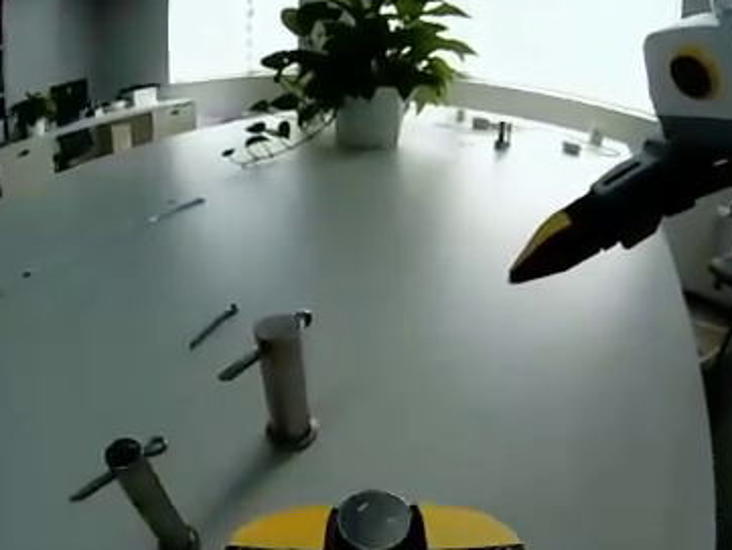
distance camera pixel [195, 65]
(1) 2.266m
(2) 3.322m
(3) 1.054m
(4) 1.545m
(2) 3.322m
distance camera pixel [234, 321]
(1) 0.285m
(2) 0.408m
(1) 0.285m
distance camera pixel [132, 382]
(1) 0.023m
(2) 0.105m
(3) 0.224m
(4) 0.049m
(3) 0.224m
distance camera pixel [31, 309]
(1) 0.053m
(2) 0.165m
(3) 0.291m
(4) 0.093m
(3) 0.291m
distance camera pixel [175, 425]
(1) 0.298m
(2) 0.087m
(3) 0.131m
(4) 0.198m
(4) 0.198m
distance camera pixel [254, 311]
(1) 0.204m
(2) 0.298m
(2) 0.298m
